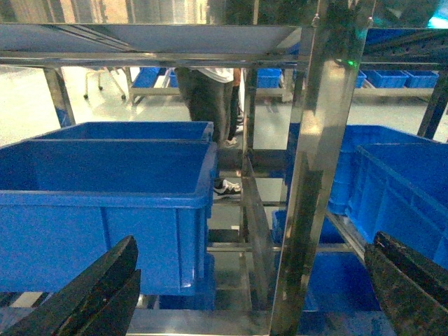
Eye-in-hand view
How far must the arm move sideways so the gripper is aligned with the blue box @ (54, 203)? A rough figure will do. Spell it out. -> nine inches left
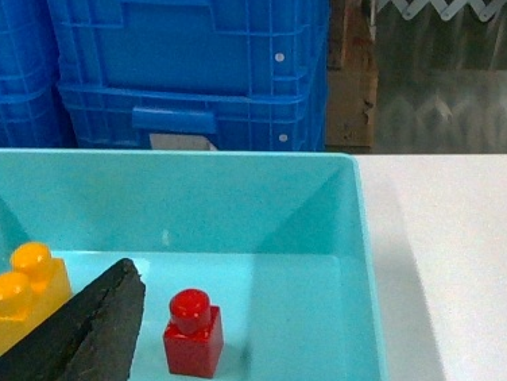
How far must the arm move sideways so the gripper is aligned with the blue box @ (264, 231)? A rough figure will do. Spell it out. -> two inches left
